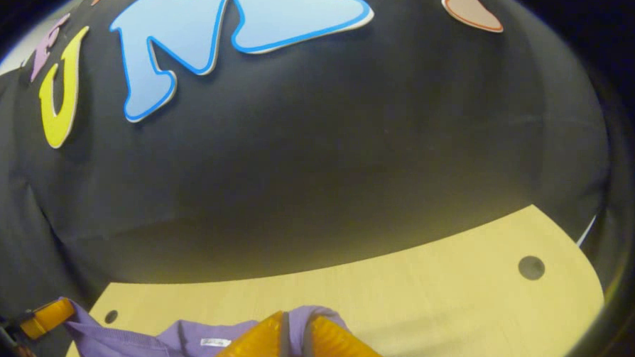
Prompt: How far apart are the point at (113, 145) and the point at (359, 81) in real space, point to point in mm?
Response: 404 mm.

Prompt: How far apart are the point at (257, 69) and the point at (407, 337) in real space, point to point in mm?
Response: 399 mm.

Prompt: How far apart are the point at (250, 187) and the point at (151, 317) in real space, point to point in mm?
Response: 384 mm.

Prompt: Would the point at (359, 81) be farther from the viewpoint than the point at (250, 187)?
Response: Nope.

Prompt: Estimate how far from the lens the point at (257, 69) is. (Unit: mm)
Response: 226 mm.

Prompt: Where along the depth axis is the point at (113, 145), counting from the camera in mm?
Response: 278 mm.

